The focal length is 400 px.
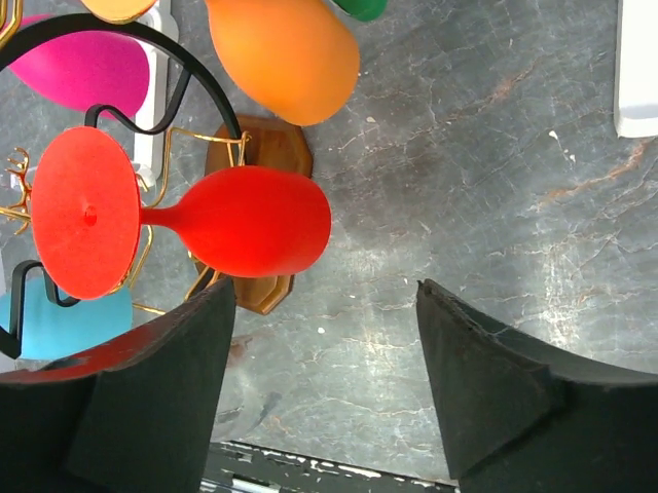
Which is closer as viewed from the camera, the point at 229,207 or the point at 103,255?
the point at 103,255

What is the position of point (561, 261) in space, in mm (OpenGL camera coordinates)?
(193, -11, -330)

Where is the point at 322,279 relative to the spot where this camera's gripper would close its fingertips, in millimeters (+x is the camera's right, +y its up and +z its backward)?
(-5, -17, -280)

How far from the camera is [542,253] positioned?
336mm

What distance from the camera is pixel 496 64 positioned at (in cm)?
33.9

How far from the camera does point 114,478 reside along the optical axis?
7.2cm

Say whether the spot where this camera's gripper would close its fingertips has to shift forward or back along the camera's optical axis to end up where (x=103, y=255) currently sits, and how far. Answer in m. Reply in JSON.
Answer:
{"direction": "forward", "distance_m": 0.019}

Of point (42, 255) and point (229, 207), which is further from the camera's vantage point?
point (229, 207)

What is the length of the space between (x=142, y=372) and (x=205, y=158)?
44.5cm

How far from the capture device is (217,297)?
129 millimetres

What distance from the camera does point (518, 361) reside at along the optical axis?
0.077 meters

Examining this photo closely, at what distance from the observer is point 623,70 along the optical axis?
0.934 ft

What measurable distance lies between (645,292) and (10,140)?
0.883 m

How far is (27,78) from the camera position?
328 millimetres

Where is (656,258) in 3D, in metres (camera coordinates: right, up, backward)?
(0.249, -0.008, -0.302)

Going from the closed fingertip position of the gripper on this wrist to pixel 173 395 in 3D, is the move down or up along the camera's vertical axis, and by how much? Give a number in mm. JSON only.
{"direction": "down", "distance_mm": 17}

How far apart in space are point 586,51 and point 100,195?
355 mm

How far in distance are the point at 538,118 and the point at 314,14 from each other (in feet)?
0.676

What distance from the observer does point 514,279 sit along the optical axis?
34.7 cm

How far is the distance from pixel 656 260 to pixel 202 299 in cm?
34.0

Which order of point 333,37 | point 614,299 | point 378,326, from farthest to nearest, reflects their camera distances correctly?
point 378,326, point 614,299, point 333,37

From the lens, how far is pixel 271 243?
9.78 inches

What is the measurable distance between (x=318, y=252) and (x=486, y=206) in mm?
161

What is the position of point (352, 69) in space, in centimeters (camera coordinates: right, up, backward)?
(1.6, 12.5, -28.0)

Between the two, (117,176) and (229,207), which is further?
(229,207)

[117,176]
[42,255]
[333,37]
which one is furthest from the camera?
[333,37]

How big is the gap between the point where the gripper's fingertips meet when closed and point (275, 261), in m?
0.111
